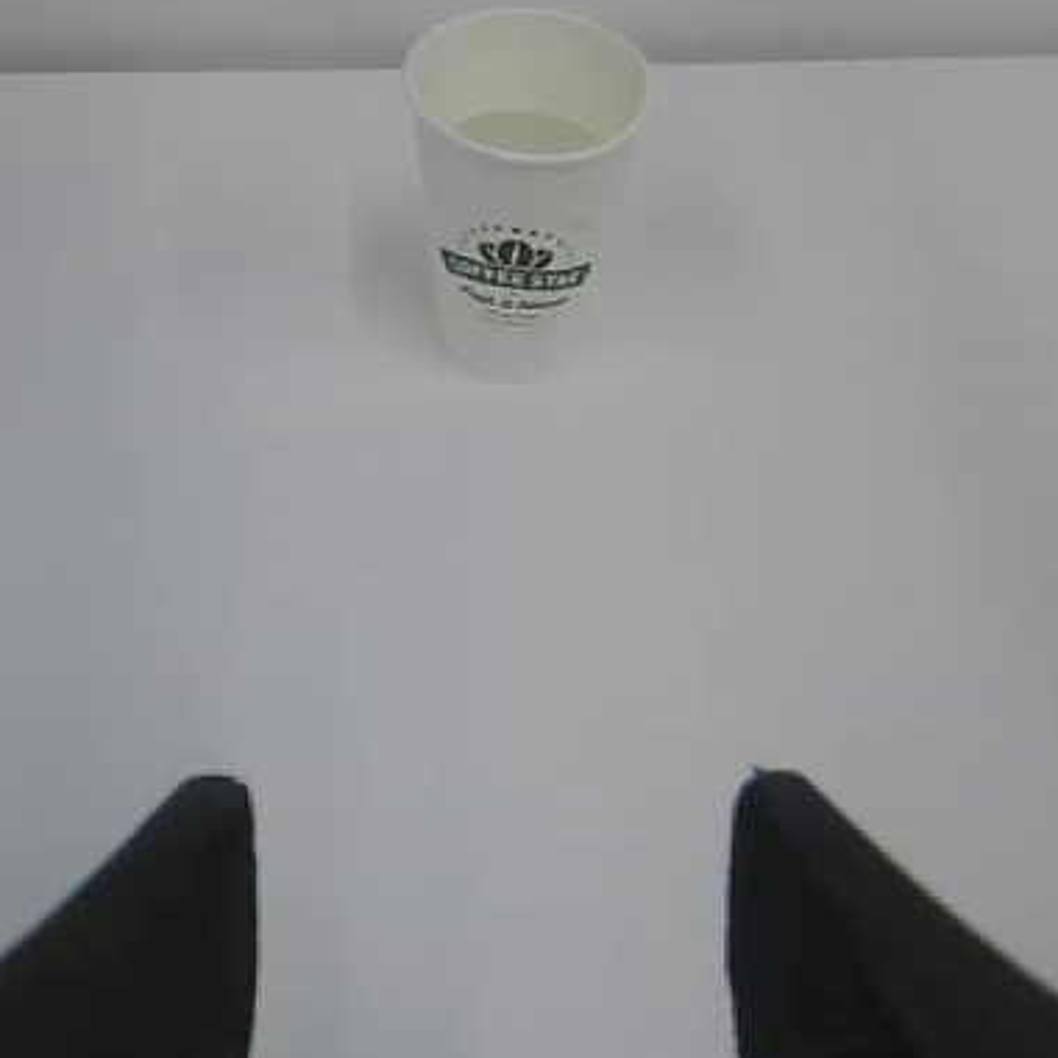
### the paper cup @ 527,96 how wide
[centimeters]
Approximately 6.8 cm.

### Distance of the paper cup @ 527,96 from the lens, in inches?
Approximately 20.3 in.

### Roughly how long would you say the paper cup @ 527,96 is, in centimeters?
Approximately 12.8 cm.

